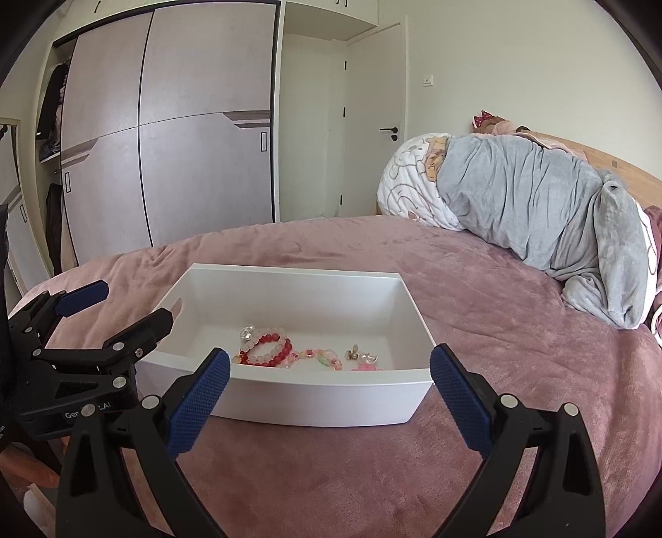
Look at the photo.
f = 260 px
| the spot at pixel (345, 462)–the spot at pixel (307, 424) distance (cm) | 5.4 |
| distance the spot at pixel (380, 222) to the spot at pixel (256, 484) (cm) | 75.2 |
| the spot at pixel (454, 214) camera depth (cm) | 80.5 |
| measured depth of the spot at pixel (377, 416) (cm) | 21.3 |
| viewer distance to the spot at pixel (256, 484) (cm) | 15.7 |
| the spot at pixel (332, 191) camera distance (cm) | 258.8 |
